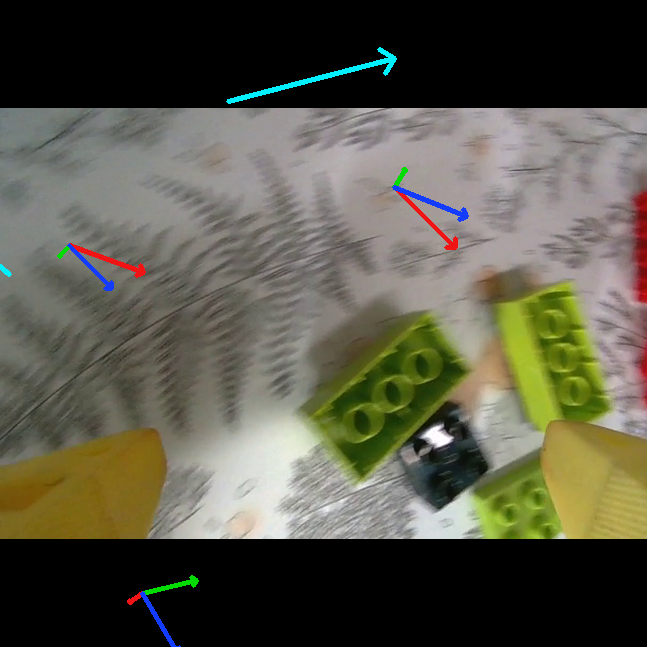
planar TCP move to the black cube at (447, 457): 39 mm to the right; 58 mm down
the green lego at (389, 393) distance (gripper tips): 70 mm
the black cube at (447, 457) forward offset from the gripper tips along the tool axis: 50 mm
